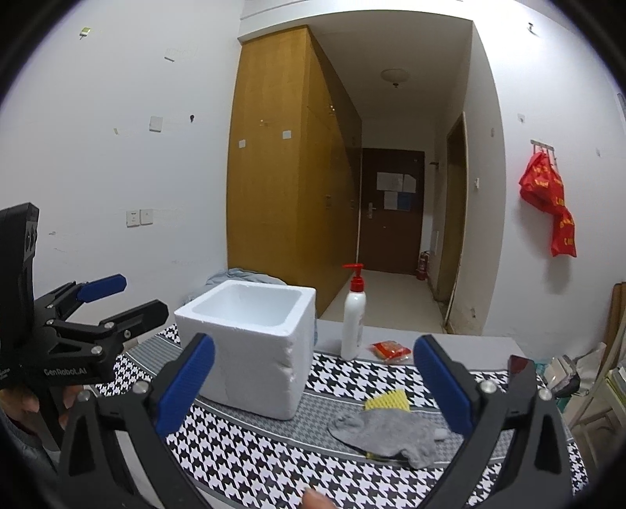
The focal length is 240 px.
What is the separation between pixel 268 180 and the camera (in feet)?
4.965

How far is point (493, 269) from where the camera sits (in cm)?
112.8

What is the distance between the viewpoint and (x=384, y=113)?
305.8 centimetres

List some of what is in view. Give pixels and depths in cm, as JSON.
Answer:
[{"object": "red packet", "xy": [391, 348], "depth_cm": 46.5}, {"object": "white pump bottle", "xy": [354, 313], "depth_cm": 43.9}, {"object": "grey sock", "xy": [385, 430], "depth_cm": 25.6}, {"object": "white foam box", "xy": [250, 348], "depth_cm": 27.7}]

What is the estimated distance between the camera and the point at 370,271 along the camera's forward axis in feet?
12.913

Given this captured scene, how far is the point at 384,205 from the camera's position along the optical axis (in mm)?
3647

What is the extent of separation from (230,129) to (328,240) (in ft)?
4.319

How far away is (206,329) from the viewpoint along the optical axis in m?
0.283

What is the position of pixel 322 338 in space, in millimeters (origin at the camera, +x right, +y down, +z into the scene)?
(22, 170, 552)

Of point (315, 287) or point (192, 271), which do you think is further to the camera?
point (315, 287)

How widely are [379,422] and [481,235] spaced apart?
1.595 metres

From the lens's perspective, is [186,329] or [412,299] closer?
[186,329]

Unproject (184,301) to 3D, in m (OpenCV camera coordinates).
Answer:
(-0.825, 0.223, 1.368)

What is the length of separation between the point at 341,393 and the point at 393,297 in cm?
261.1

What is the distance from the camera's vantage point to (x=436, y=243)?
2999mm

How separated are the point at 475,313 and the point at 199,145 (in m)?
2.131

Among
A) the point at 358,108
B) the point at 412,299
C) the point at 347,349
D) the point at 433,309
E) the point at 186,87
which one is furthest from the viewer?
the point at 358,108

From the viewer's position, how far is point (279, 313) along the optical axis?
42.9 cm
